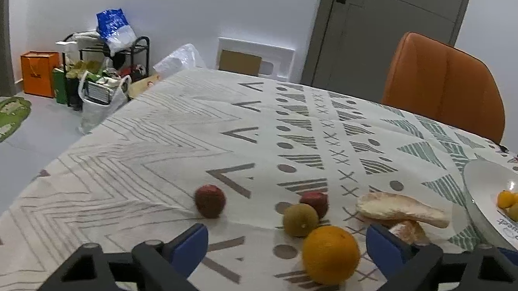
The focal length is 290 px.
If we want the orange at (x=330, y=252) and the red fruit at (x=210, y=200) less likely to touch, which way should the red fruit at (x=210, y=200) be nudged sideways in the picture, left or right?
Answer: left
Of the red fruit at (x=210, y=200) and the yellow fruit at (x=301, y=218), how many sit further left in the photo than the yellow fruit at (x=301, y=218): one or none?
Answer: one
